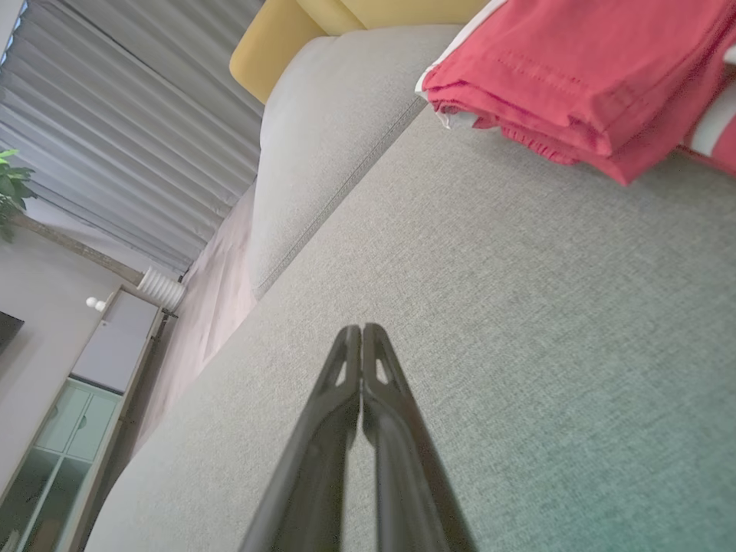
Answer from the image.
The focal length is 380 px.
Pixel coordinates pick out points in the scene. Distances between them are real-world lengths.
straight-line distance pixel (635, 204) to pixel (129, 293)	333 cm.
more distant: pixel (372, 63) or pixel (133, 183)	Pixel (133, 183).
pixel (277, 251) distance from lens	63 cm.
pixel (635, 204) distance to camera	15 cm.
